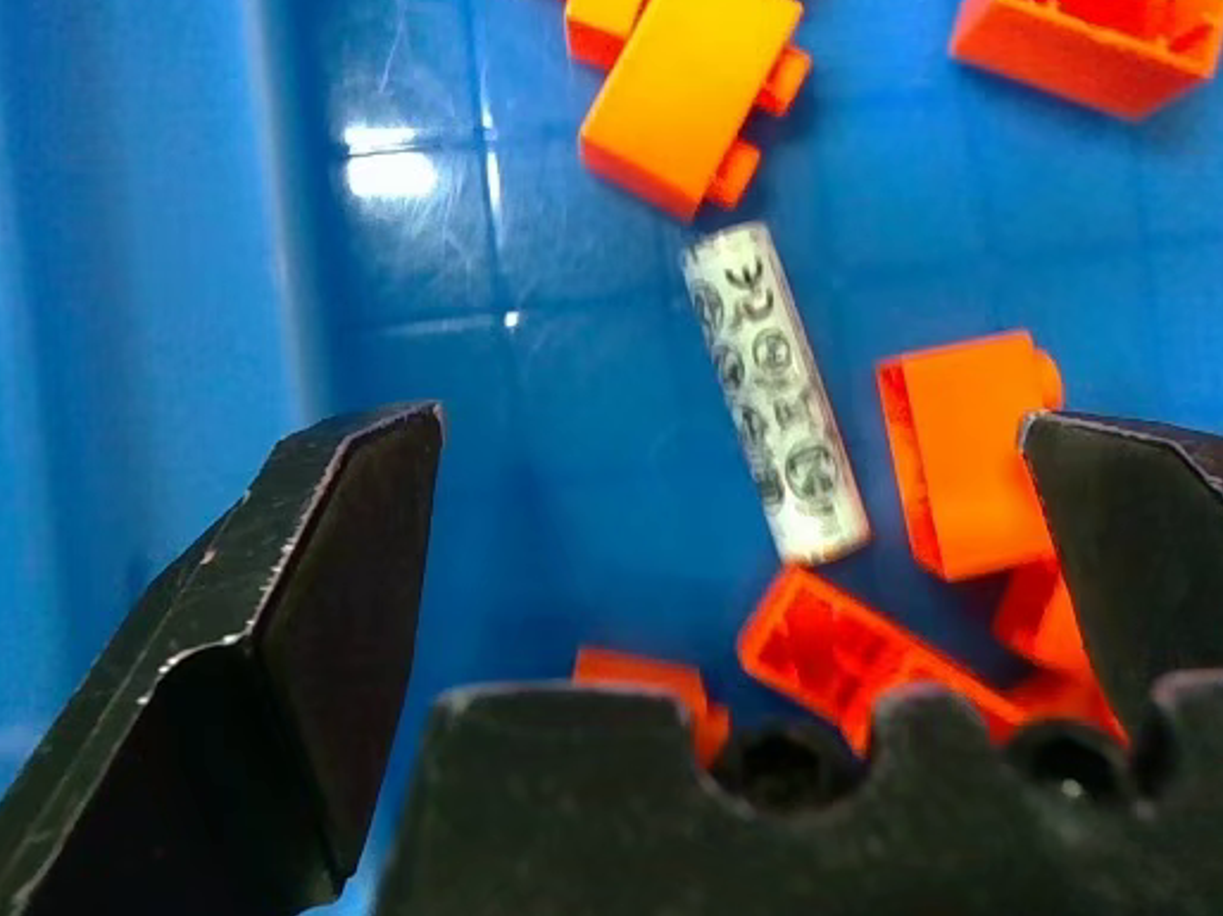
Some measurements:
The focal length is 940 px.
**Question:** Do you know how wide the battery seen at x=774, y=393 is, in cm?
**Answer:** 1.3 cm

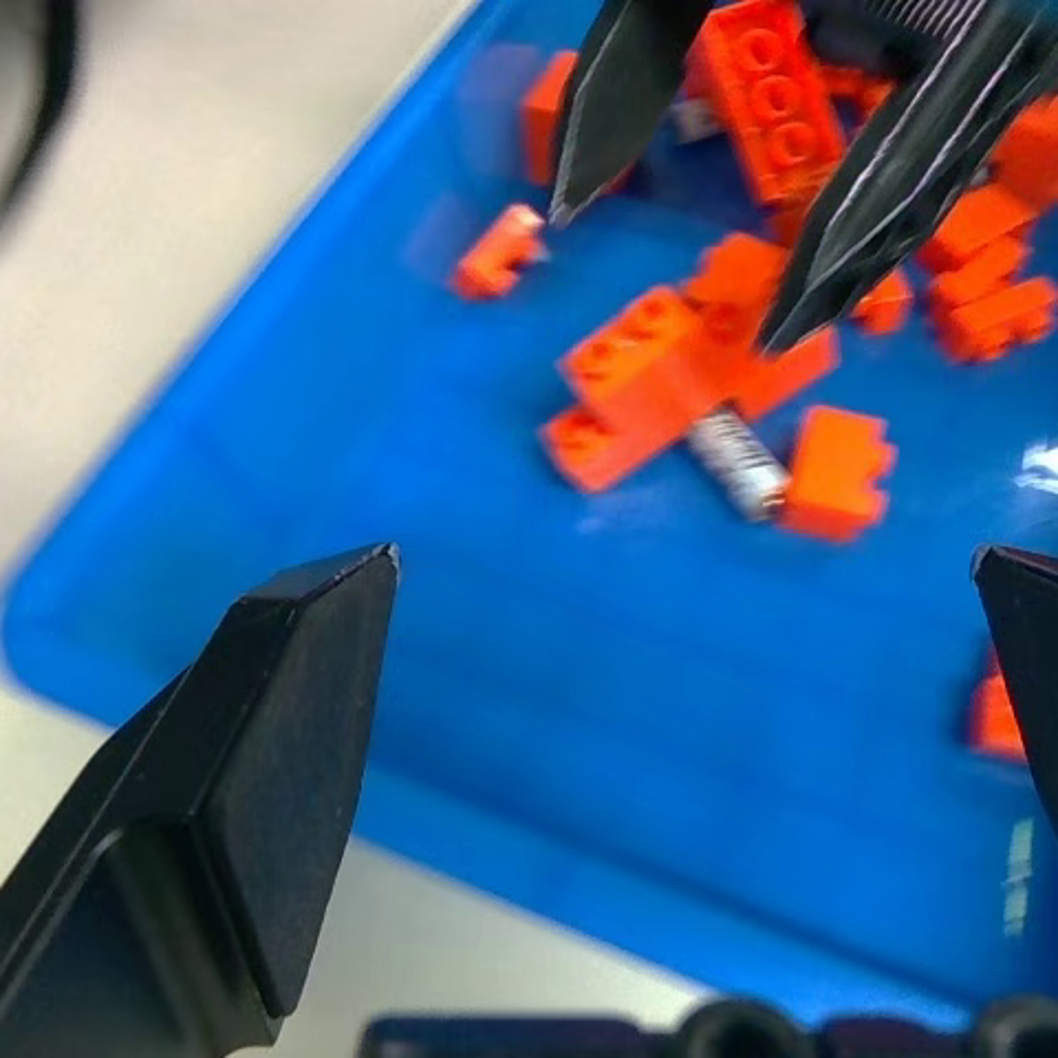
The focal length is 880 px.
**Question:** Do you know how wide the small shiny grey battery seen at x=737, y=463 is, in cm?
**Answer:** 1.4 cm

